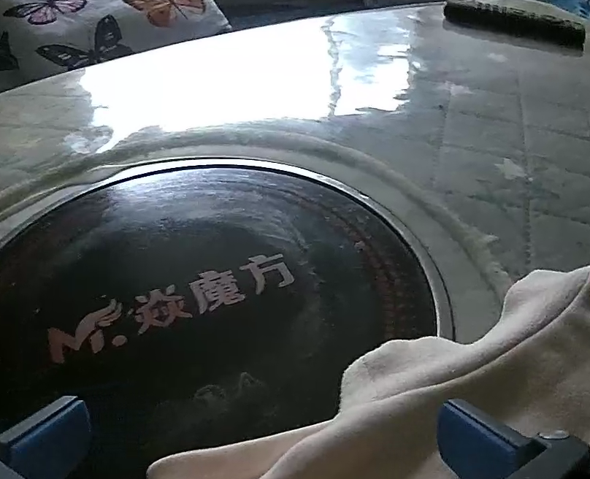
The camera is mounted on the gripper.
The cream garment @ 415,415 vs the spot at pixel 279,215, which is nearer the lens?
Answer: the cream garment @ 415,415
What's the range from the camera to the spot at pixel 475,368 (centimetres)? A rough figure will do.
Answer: 17 centimetres
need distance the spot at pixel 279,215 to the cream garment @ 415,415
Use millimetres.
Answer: 148 millimetres
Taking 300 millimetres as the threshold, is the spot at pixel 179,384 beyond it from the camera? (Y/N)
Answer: N
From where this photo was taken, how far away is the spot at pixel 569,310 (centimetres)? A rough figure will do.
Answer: 18 centimetres
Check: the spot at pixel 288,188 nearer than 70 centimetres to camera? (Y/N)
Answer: Y
